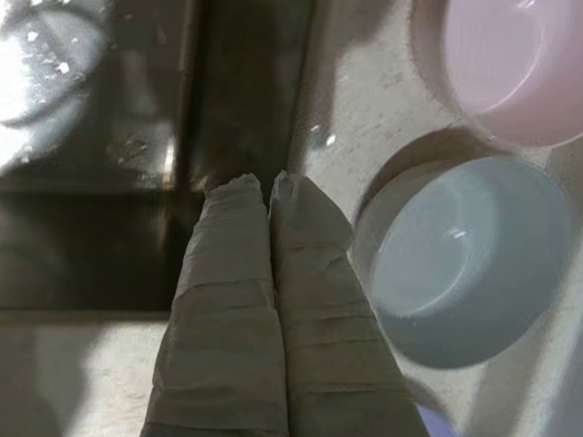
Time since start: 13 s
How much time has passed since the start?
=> 13 seconds have passed since the start.
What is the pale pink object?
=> A bowl or cup
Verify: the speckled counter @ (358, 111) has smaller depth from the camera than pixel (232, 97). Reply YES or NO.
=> YES
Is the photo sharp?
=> No, it looks rather soft and grainy.
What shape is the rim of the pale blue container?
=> Its rim is round.
